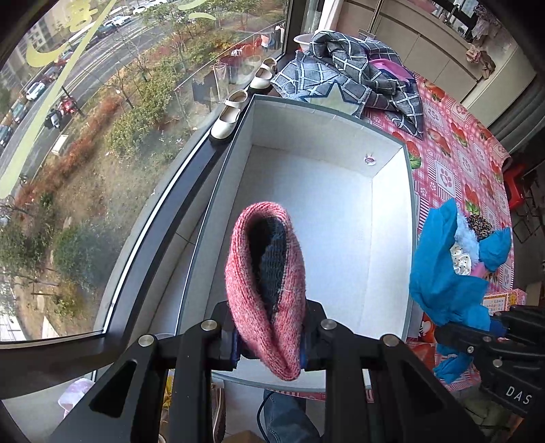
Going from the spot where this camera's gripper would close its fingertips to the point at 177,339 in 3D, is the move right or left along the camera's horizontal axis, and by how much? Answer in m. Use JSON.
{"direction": "left", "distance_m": 0.037}

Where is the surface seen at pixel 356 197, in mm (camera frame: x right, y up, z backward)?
(131, 53, -288)

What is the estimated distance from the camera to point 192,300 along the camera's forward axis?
6.45 inches

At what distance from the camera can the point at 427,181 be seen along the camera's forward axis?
0.317 m

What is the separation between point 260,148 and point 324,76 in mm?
229

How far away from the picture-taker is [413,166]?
0.321 metres

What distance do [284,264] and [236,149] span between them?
171mm

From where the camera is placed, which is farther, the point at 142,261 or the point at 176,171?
the point at 176,171

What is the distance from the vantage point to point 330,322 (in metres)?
0.080

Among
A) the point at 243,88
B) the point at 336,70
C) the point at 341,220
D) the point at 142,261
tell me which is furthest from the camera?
the point at 243,88

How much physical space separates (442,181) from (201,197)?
2.485 feet

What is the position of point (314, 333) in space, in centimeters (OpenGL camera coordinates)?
(1.9, -4.0, -7.6)

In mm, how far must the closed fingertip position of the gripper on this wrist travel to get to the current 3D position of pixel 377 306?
169

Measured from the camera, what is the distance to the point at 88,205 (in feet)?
2.215

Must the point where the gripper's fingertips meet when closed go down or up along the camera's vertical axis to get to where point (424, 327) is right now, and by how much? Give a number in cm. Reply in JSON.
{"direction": "down", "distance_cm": 8.1}

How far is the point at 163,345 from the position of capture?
6.8cm

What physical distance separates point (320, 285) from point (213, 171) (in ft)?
2.041

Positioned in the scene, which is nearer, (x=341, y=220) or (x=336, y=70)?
(x=341, y=220)

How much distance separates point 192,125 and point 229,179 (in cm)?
71.4

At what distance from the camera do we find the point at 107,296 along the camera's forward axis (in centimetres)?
54.9

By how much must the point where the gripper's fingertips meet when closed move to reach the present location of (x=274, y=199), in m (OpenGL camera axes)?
(0.009, 0.079, -0.146)

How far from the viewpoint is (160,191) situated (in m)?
0.664

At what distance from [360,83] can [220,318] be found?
1.530 feet

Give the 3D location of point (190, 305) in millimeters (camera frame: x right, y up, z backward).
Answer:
(-64, -61, -160)

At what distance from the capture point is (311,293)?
0.249 meters

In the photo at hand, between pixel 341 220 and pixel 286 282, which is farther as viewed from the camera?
pixel 341 220

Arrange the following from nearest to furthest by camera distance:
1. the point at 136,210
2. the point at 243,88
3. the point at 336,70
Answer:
the point at 336,70 < the point at 136,210 < the point at 243,88
